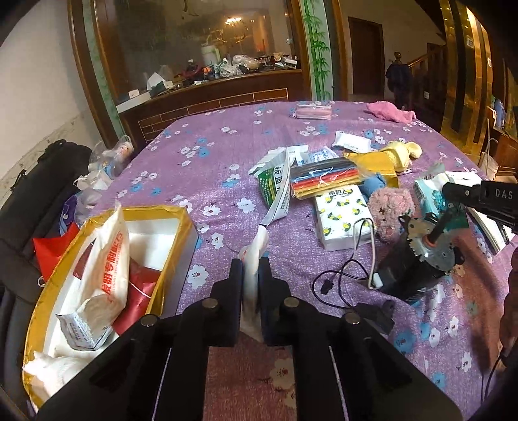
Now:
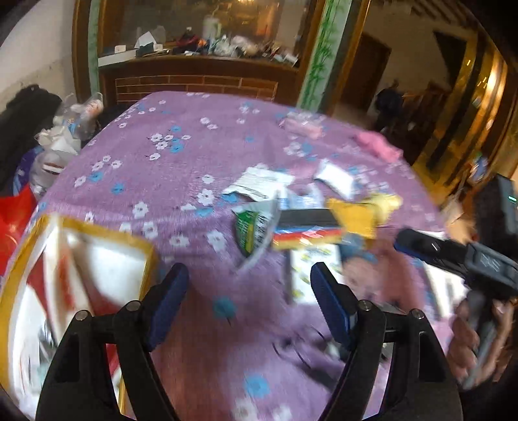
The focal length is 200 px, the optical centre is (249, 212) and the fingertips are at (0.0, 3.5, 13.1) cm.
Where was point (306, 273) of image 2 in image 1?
[332, 211]
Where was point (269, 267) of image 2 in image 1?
[298, 219]
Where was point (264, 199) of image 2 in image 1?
[278, 156]
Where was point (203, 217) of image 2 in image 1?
[230, 188]
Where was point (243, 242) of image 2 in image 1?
[268, 199]
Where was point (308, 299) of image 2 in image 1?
[338, 233]
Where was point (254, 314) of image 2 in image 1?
[287, 260]
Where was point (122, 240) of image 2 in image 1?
[158, 212]
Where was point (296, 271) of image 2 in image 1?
[322, 212]
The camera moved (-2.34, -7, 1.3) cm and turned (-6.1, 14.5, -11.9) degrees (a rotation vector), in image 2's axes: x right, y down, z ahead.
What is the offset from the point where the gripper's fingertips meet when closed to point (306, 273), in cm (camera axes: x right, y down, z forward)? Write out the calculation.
Match in image 1: (332, 211)
Lens distortion: small
With the camera's turn undone = (332, 211) rotated by (6.1, -14.5, 11.9) degrees = (278, 201)
Parallax in y = 201 - 273 = -72 px
Pixels from centre = 201 - 212 = -11 px
Depth = (focal length · move down - pixels from centre · move ahead) / parallax = (200 · (-7) - (-11) · 1.3) / (-72) = (-1400 - (-14.3)) / (-72) = -1385.7 / (-72) = 19.2 cm
Right of the camera ≈ 5.9 cm
Down from the camera ≈ 6.2 cm
From the fingertips = (right, down, depth) - fingertips = (5.9, 6.2, 19.2) - (0.0, 3.5, 13.1) = (5.9, 2.7, 6.1) cm
Between the fingers? no
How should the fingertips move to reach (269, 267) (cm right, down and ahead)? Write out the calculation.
Match in image 1: (298, 219)
Lens distortion: small
With the camera's turn undone = (298, 219) rotated by (6.1, -14.5, 11.9) degrees = (247, 202)
Parallax in y = 202 - 267 = -65 px
Pixels from centre = 202 - 212 = -10 px
Depth = (focal length · move down - pixels from centre · move ahead) / parallax = (200 · (-7) - (-10) · 1.3) / (-65) = (-1400 - (-13)) / (-65) = -1387 / (-65) = 21.3 cm
Right of the camera ≈ 2.3 cm
Down from the camera ≈ 6.1 cm
From the fingertips = (right, down, depth) - fingertips = (2.3, 6.1, 21.3) - (0.0, 3.5, 13.1) = (2.3, 2.6, 8.2) cm
Between the fingers? no
